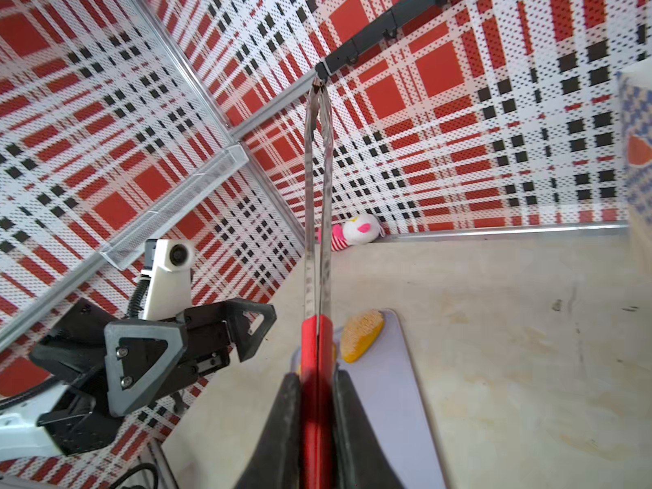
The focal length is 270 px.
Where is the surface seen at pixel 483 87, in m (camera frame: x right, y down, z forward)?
(0.273, -0.256, 0.481)

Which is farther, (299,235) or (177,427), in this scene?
(299,235)

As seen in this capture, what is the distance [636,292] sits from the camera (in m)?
0.401

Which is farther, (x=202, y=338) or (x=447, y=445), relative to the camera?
(x=447, y=445)

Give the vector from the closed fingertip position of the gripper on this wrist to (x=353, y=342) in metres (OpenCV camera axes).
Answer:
(0.058, 0.131, 0.452)

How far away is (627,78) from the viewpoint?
0.978 ft

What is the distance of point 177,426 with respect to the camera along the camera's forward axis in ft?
2.353

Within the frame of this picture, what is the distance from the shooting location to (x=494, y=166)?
57.1 cm

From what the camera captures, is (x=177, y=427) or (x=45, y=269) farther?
(x=177, y=427)

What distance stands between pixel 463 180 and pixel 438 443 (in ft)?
1.590

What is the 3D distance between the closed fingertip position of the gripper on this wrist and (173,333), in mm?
145

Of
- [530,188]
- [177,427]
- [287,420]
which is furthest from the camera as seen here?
[177,427]

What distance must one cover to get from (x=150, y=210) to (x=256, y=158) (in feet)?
1.205

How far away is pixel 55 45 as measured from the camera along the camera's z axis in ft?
1.991

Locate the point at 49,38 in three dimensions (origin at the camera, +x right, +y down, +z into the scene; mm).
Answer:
(-637, -446, 600)

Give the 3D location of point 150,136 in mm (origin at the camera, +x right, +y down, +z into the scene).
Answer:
(-489, -283, 742)

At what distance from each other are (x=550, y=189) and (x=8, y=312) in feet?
3.726

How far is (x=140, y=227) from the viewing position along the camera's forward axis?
67.7cm

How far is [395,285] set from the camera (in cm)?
65.9

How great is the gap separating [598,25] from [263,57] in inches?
23.60

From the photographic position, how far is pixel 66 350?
10.11 inches

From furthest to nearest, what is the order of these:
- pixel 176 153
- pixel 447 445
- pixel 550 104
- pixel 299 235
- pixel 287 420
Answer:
pixel 299 235 → pixel 176 153 → pixel 550 104 → pixel 447 445 → pixel 287 420

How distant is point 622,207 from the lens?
1.645ft

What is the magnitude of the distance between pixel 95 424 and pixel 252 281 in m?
0.667

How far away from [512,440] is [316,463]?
1.350ft

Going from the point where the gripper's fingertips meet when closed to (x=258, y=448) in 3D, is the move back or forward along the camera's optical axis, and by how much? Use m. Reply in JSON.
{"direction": "back", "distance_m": 0.030}

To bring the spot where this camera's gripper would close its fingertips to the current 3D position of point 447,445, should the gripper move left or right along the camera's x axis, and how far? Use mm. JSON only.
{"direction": "right", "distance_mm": 172}
